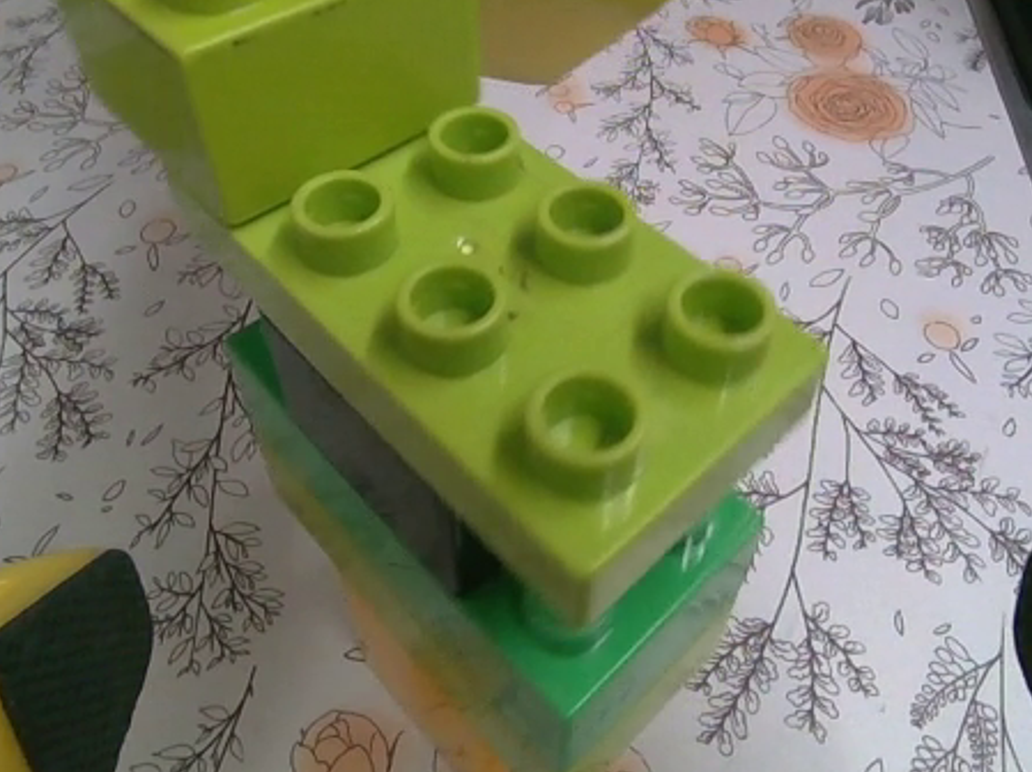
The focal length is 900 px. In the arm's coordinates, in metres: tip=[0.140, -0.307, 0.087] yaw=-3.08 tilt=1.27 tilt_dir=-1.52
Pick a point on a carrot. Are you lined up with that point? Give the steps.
Carrot: pixel (506, 329)
Spot straight below the gripper: (578, 588)
Offset right in the image ≈ -0.007 m
Offset up in the image ≈ 0.005 m
Image right, in the arm's axes = (cos(yaw), sin(yaw)) = (cos(-3.08), sin(-3.08)) = (-0.998, -0.062)
Image up, in the arm's axes = (-sin(yaw), cos(yaw)) = (0.062, -0.998)
Move = offset right * image right + offset up * image up = -0.007 * (-0.998, -0.062) + 0.005 * (0.062, -0.998) = (0.007, -0.005) m
New position = tip + move = (0.140, -0.307) + (0.007, -0.005) = (0.147, -0.312) m
Distance to move = sqrt(0.007^2 + (-0.005)^2) = 0.009 m
Lined up (within 0.02 m)? 0.009 < 0.02, so yes
